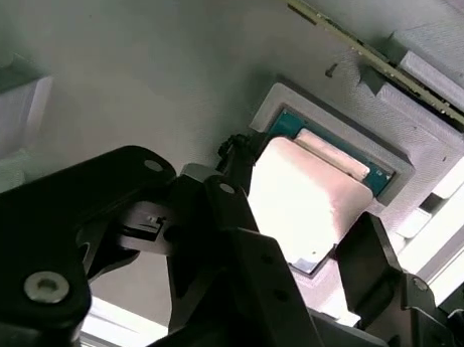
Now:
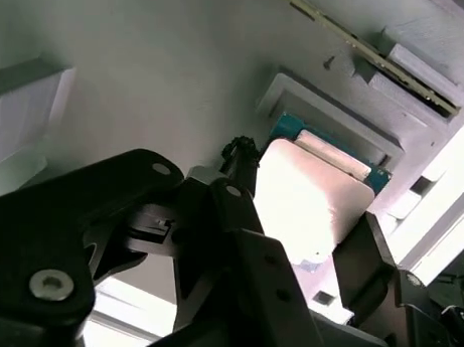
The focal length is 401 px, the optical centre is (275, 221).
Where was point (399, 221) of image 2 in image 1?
[407, 240]
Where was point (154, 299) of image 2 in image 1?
[140, 319]
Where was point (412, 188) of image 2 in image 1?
[421, 206]
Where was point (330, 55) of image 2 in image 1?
[333, 62]
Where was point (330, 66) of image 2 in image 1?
[333, 74]
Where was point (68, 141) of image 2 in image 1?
[47, 154]
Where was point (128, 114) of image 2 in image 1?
[111, 125]
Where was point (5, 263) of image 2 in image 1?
on the gripper
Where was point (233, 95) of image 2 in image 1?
[225, 105]
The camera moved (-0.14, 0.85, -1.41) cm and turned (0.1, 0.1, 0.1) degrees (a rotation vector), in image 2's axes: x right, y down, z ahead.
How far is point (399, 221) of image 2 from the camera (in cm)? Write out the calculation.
Same point in image 1: (407, 240)
Lens distortion: small
Corrected for the turn = (407, 240) rotated by (-0.1, -0.1, -0.1) degrees = (406, 240)
Parallax in y = 240 − 221 = 19 px
Pixels from centre = 240 − 221 = 19 px
Depth = (focal length × move down − pixels from centre × move ahead) ÷ parallax = (401 × 0.85 − 19 × (-1.41)) ÷ 19 = (340.85 − (-26.79)) ÷ 19 = 367.64 ÷ 19 = 19.3 cm
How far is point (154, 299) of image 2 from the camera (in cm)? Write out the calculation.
Same point in image 1: (140, 319)
Lens distortion: small
Corrected for the turn = (140, 319) rotated by (-0.1, -0.1, -0.1) degrees = (139, 320)
Parallax in y = 320 − 299 = 21 px
Pixels from centre = 320 − 221 = 99 px
Depth = (focal length × move down − pixels from centre × move ahead) ÷ parallax = (401 × 0.85 − 99 × (-1.41)) ÷ 21 = (340.85 − (-139.59)) ÷ 21 = 480.44 ÷ 21 = 22.9 cm
